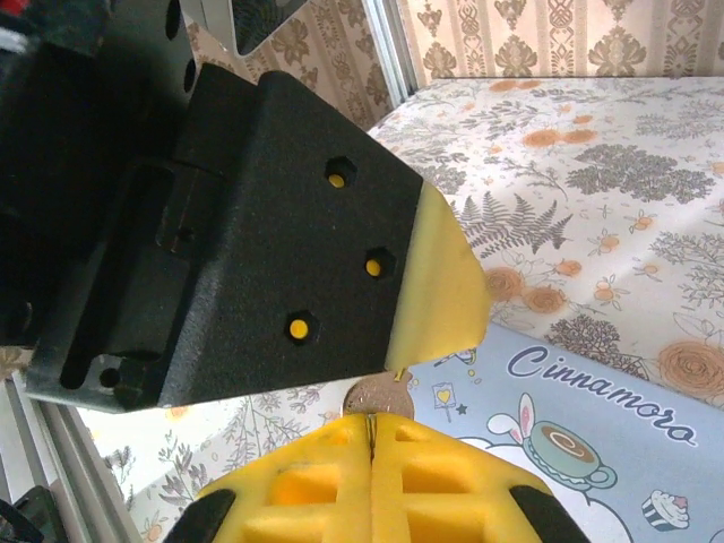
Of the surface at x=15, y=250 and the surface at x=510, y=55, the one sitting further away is the surface at x=510, y=55.
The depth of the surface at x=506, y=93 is 63.6 centimetres.
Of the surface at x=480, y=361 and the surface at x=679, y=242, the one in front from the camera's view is the surface at x=480, y=361.
